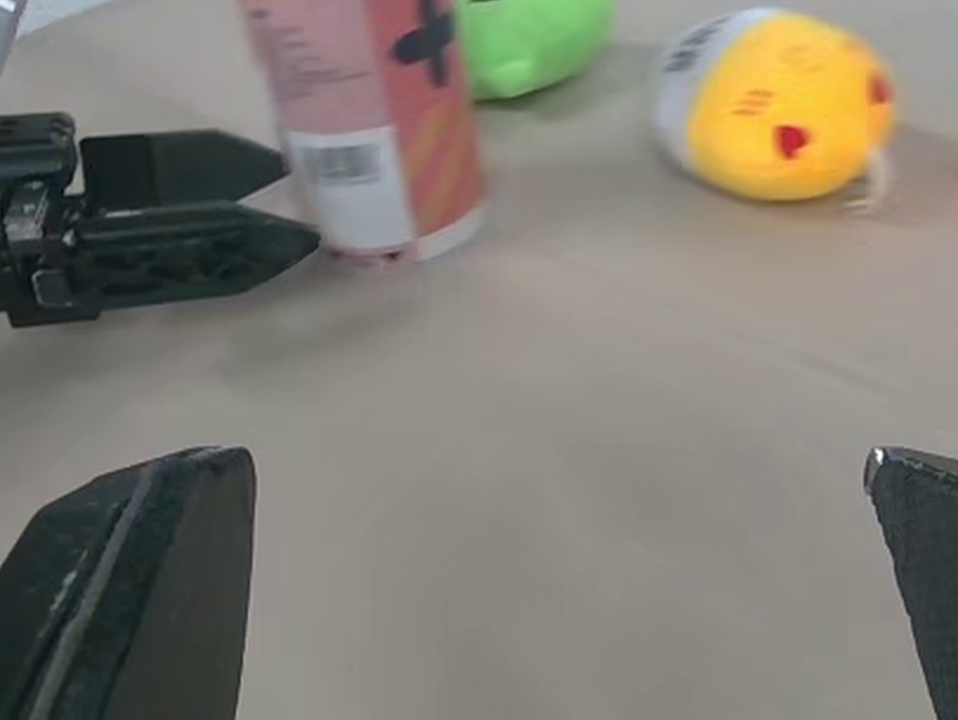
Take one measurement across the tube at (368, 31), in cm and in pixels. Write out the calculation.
Physical size ≈ 6.2 cm
Edge pixels: (256, 51), (453, 17)
Size in the image = sqrt((453 - 256)^2 + (51 - 17)^2) = 200 px
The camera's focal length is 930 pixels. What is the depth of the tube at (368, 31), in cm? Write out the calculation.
Depth = focal length * physical size / size in the image = 930 * 6.2 / 200 = 28.8 cm
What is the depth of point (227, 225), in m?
0.277
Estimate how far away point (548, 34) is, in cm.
38.8
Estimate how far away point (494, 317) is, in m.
0.285
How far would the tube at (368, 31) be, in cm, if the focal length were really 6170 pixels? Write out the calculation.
Depth = focal length * physical size / size in the image = 6170 * 6.2 / 200 = 191.3 cm
